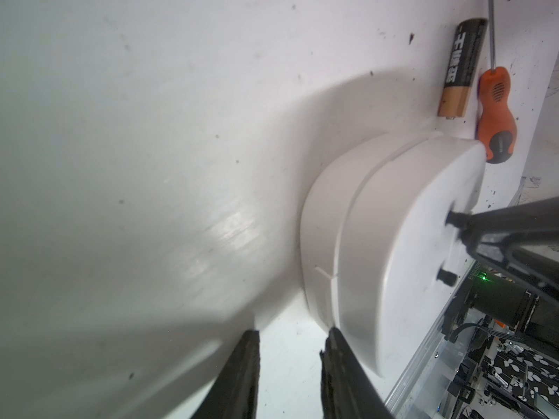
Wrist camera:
lateral delta fingertips to the screwdriver
No need to be exact.
Should be 7 inches to the right.
Along the gripper frame's vertical axis, how far is the screwdriver from where the gripper points? No need to be exact.
Approximately 2 inches up.
The gripper tips — how far from the black-and-copper battery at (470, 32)? No need to be exact.
I estimate 7 inches.
